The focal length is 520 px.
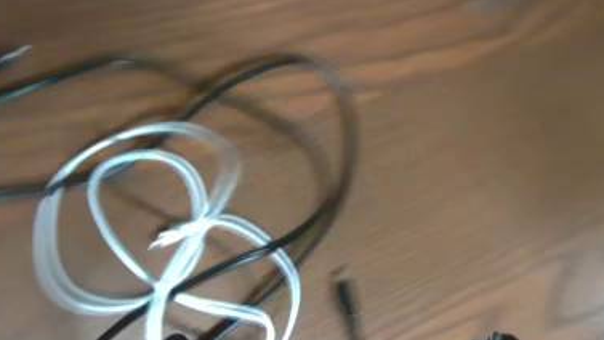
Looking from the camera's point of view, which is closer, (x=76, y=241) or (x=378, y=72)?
(x=76, y=241)

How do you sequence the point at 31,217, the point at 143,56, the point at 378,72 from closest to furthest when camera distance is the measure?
the point at 31,217
the point at 143,56
the point at 378,72

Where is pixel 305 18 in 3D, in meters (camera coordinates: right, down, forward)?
(0.003, -0.102, 0.356)

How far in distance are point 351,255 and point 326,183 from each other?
0.166 feet

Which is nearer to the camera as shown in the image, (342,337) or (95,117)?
(95,117)

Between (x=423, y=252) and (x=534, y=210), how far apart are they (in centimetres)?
11.1

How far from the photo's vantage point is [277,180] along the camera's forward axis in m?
0.333

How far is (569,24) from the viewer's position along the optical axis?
0.445m

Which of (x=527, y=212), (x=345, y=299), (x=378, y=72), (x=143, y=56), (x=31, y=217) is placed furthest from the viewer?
(x=527, y=212)

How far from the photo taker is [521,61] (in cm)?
41.9

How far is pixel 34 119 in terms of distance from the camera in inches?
11.45

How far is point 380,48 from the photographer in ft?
1.223

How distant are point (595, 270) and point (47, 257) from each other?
0.406 m

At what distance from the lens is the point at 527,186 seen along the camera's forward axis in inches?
15.92

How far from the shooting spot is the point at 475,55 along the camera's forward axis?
0.403 meters

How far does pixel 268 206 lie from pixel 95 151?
104 mm

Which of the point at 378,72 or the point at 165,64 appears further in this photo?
the point at 378,72

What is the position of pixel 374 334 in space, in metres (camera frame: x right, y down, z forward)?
(0.048, 0.109, 0.341)

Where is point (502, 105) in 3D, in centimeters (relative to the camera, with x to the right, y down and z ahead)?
(16.1, -5.2, 40.6)

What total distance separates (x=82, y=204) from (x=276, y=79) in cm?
13.8

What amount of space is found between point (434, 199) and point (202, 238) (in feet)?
0.547

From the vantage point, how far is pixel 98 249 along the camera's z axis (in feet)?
0.959

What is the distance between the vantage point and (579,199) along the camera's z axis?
0.422m
